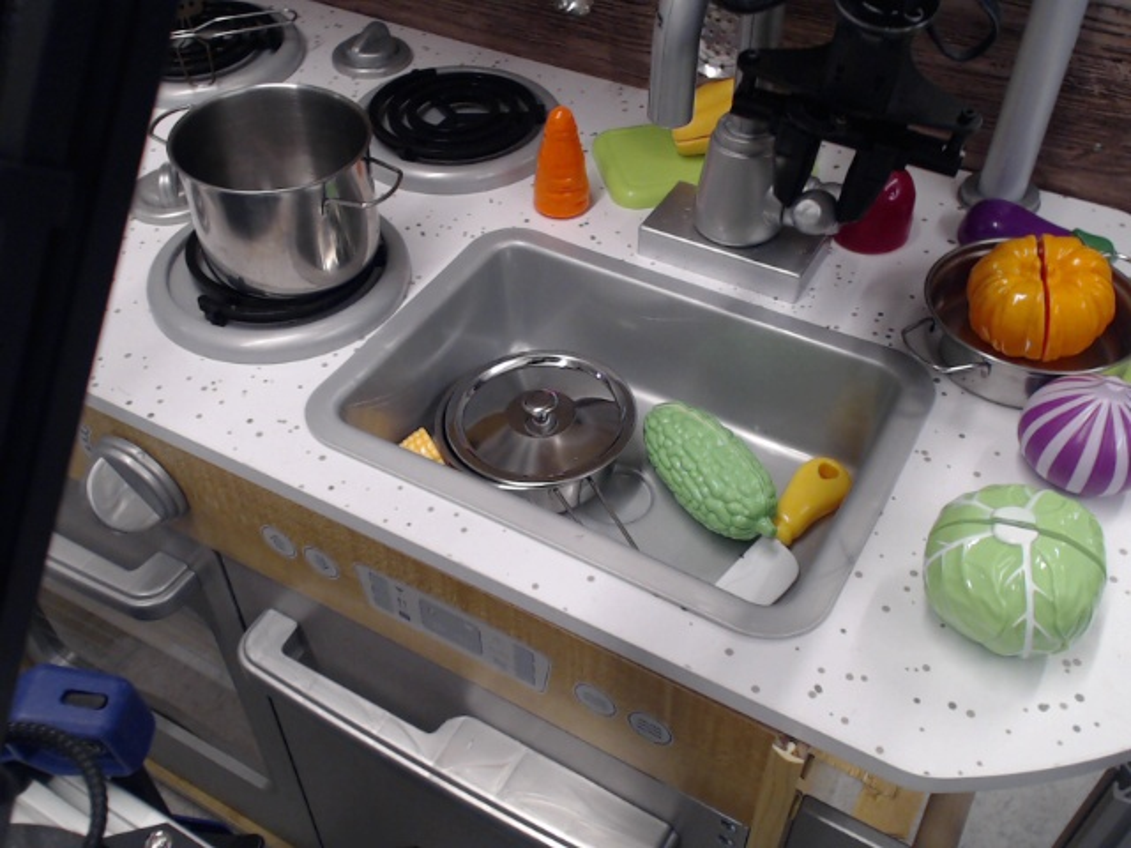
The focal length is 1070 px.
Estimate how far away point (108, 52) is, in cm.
13.6
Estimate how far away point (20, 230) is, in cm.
13.8
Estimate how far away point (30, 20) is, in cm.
12.7
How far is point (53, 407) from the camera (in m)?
0.15
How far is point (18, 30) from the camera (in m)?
0.13
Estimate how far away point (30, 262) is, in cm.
14.1
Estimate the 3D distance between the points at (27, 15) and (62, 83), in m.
0.009
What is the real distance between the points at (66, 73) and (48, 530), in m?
0.07
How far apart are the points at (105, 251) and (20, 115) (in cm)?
2.3
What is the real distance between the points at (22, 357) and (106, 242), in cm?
1.9
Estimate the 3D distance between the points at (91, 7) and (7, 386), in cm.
5.2
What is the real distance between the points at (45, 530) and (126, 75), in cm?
7.0
